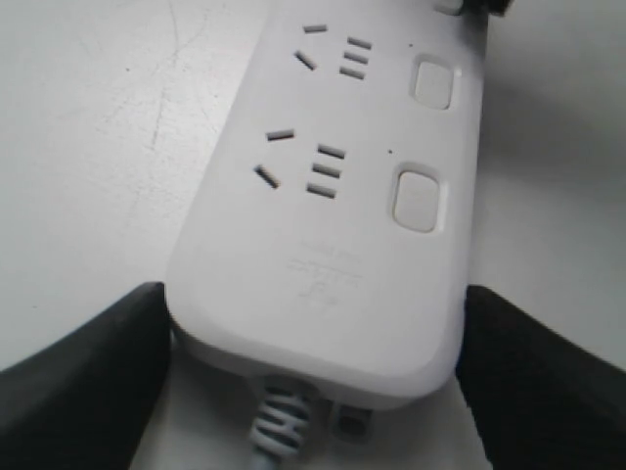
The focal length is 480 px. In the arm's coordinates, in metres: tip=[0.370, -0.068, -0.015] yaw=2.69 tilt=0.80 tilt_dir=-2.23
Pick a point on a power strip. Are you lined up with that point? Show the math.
Power strip: at (333, 225)
Going straight down, the gripper lands at: (318, 341)
Gap right in the picture: about 0.000 m
Gap up in the picture: about 0.023 m
Picture right, in the arm's axes = (cos(yaw), sin(yaw)) = (cos(2.69), sin(2.69)) = (-0.900, 0.436)
Picture up, in the arm's axes = (-sin(yaw), cos(yaw)) = (-0.436, -0.900)
Move = gap right * picture right + gap up * picture up = 0.000 * (-0.900, 0.436) + 0.023 * (-0.436, -0.900) = (-0.010, -0.021) m
Target = tip + move = (0.370, -0.068) + (-0.010, -0.021) = (0.360, -0.089) m
Distance to move = sqrt((-0.010)^2 + (-0.021)^2) = 0.023 m
Lined up (within 0.02 m)? 0.023 >= 0.02, so no
